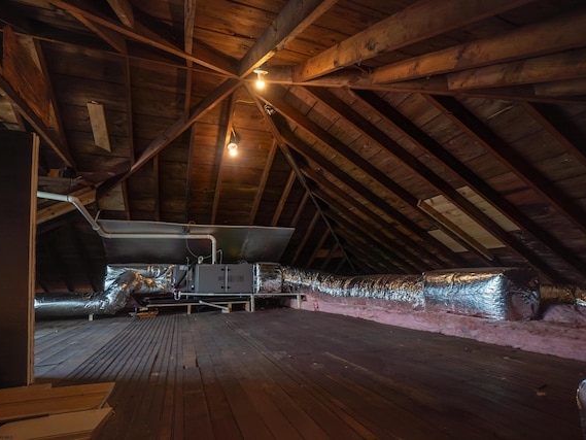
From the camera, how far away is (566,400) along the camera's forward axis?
4.45 ft

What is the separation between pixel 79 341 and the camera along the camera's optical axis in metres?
3.03

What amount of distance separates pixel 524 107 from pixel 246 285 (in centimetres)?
436

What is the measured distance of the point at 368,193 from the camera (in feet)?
13.9

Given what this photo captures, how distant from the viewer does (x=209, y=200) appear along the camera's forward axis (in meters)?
5.01

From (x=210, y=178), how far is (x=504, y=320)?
12.3 ft

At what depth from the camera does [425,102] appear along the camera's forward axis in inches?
105

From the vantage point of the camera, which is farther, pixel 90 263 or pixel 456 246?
pixel 90 263

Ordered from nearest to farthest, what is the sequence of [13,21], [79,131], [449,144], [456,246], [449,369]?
[449,369], [13,21], [449,144], [79,131], [456,246]

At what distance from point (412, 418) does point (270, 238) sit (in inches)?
176

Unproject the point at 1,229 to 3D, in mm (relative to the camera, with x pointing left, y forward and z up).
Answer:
(1365, 1531, -43)

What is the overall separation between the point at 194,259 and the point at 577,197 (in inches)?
206

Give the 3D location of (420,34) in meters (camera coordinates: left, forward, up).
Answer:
(-0.69, 1.73, 1.00)

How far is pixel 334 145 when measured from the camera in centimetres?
360

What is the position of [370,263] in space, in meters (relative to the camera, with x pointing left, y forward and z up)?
(-1.54, 6.40, -0.86)

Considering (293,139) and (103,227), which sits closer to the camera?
(293,139)

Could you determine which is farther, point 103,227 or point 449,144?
point 103,227

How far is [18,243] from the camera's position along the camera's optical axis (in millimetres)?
1550

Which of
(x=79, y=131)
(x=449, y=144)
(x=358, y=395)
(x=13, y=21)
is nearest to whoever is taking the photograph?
(x=358, y=395)

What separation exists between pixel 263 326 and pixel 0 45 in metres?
3.35

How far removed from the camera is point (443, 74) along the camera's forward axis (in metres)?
2.26

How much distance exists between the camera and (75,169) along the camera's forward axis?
4003 millimetres

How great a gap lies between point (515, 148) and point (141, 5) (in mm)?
2998
